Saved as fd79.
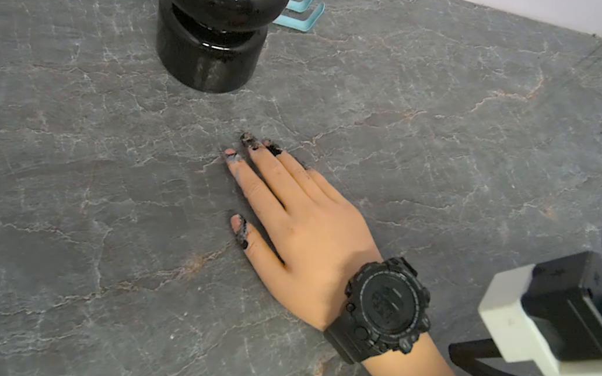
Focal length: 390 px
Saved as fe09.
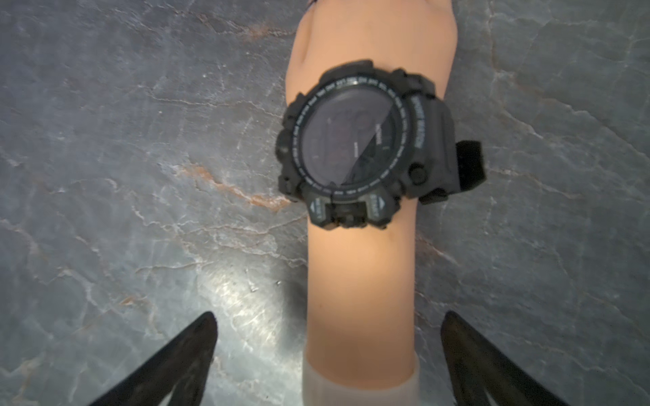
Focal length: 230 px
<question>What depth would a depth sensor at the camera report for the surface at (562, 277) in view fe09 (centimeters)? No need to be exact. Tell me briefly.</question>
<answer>Around 11 centimetres.</answer>
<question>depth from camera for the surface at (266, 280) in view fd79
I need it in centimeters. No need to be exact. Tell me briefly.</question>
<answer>Depth: 28 centimetres.</answer>
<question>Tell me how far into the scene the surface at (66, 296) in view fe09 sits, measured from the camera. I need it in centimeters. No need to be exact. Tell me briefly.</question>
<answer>15 centimetres from the camera.</answer>
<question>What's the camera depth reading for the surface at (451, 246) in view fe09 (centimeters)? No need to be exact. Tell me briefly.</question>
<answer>The camera is 12 centimetres from the surface at (451, 246) in view fe09.</answer>
